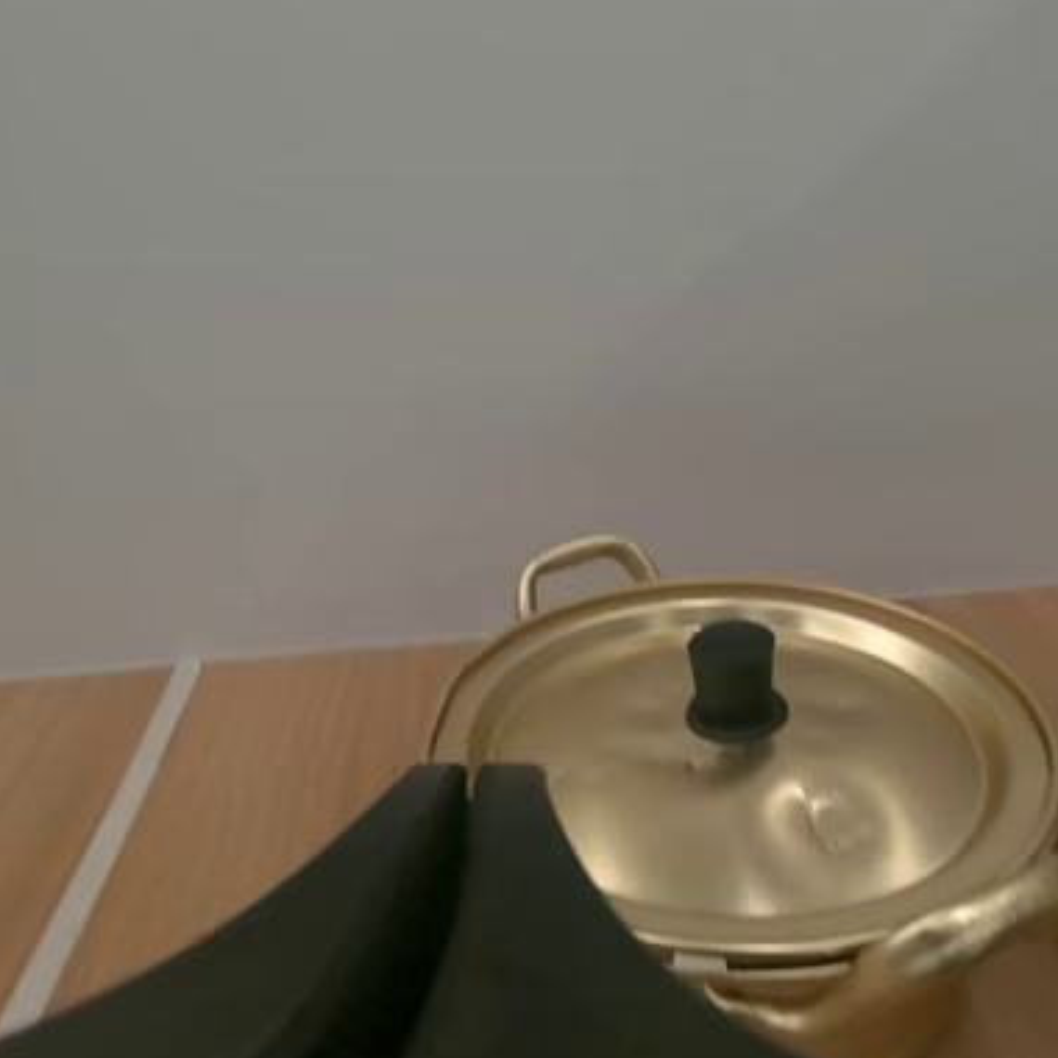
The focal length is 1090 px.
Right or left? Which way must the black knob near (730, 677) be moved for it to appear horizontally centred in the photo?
Left.
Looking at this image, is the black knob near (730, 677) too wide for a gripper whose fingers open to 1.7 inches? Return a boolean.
False
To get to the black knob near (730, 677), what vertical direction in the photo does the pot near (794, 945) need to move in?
Up.
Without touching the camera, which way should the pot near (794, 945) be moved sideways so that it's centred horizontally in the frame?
Left.
